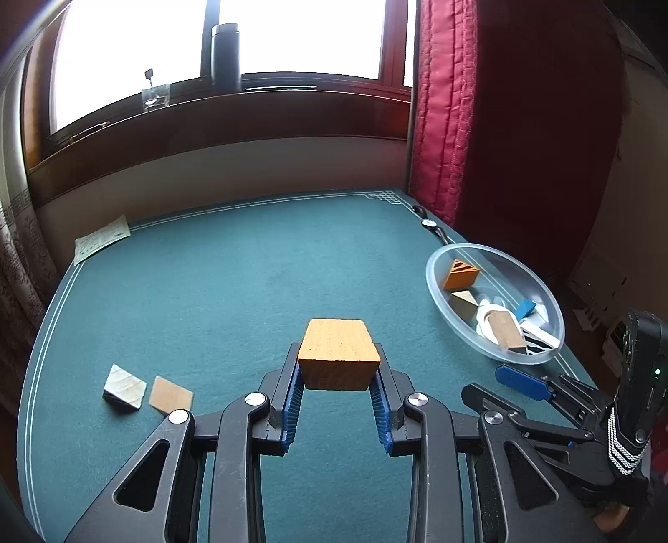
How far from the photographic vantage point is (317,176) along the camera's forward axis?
572mm

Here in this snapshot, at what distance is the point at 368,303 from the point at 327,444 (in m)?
0.171

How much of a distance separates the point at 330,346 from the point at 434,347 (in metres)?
0.202

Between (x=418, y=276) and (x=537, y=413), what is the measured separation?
0.815 ft

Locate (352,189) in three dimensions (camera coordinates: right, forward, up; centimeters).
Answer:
(4.5, 58.6, 22.5)

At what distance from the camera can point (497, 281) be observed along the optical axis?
0.360 meters

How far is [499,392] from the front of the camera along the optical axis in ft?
0.710

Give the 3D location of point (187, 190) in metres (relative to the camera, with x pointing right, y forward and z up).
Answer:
(-0.326, 0.477, 0.205)

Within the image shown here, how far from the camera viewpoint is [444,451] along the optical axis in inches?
2.08

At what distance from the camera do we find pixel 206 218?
0.438 metres

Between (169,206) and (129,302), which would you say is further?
(169,206)

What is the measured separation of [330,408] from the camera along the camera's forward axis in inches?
8.16

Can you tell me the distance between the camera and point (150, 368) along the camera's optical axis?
0.687ft

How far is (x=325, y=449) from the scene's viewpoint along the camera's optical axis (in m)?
0.178

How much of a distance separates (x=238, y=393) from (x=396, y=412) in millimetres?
183

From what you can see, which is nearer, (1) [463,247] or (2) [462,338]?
(2) [462,338]

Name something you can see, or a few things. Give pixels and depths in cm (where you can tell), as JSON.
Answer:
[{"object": "bowl", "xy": [433, 293], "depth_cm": 28.1}, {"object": "small glass", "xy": [155, 96]}, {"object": "orange block", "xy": [338, 352], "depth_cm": 9.8}, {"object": "dark flask", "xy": [225, 56]}, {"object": "paper sheet", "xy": [101, 242]}]

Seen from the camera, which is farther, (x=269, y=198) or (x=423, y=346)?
(x=269, y=198)
